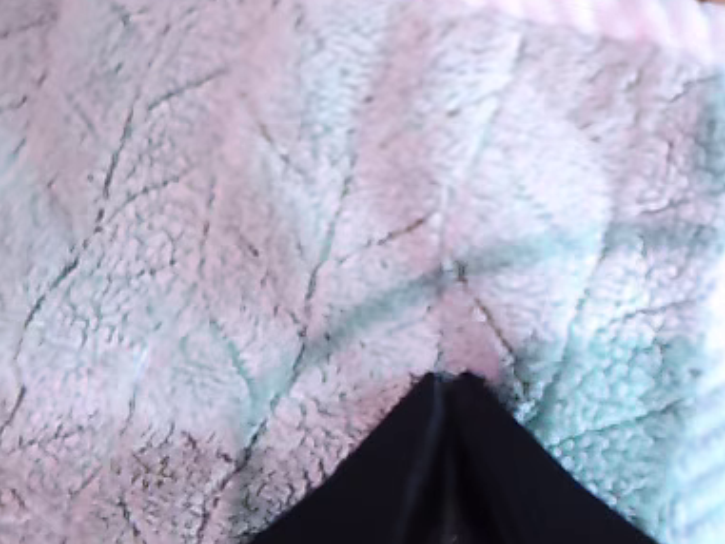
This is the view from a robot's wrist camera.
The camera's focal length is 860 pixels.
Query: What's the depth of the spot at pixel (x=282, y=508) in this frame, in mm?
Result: 133 mm
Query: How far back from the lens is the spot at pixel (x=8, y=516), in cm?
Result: 14.5 cm
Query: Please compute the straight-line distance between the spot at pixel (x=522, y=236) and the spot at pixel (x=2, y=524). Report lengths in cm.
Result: 9.4 cm
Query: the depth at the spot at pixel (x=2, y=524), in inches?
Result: 5.7 in
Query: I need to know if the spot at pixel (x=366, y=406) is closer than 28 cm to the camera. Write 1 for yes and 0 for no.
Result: 1
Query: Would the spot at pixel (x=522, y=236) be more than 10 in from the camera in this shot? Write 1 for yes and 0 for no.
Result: 0
